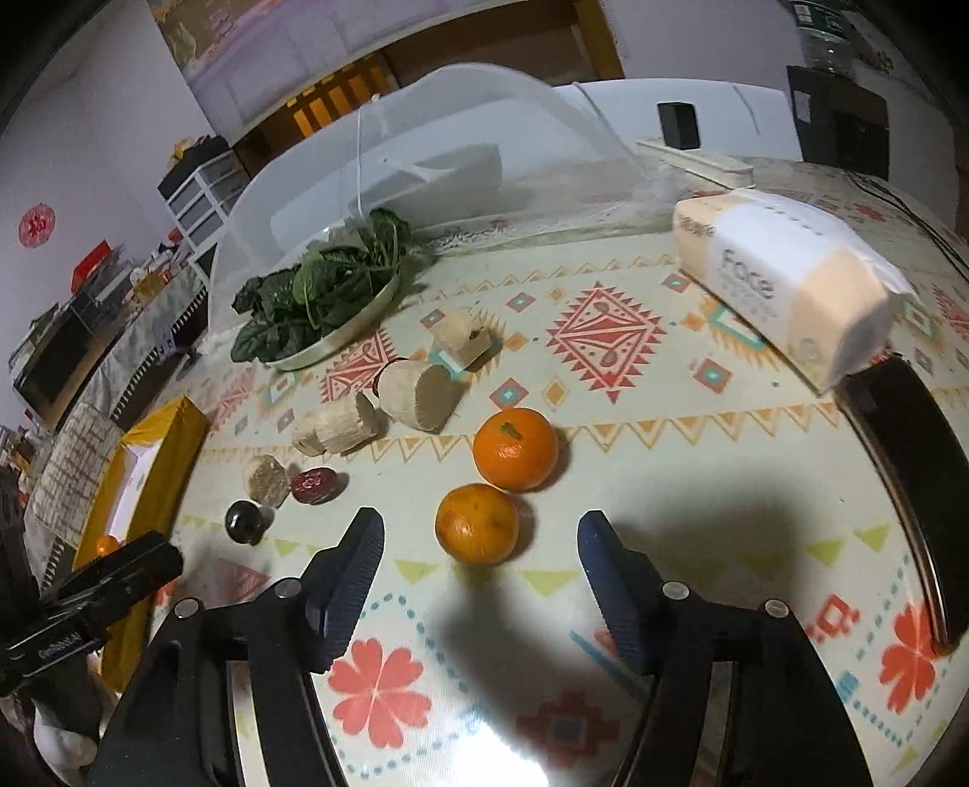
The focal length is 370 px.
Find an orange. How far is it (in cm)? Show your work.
Pixel: (476, 525)
Opposite edges: (435, 524), (518, 524)
Size in pixels = 518 - 435 = 83 px
True size ≈ 3.2 cm
Depth = focal length · true size / size in pixels = 370 · 3.2 / 83 = 14.3 cm
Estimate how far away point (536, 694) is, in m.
0.107
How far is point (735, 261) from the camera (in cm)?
15.1
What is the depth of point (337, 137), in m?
0.352
